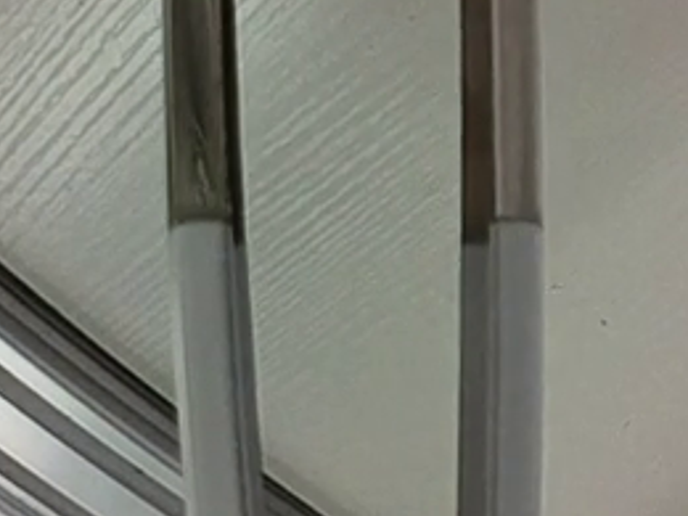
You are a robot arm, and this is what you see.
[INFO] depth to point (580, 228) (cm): 23.1
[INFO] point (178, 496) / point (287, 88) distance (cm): 13.6
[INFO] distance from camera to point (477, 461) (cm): 6.2
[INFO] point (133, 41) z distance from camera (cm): 20.7
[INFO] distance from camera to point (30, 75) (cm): 21.3
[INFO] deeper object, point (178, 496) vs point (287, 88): point (178, 496)
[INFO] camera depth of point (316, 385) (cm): 26.2
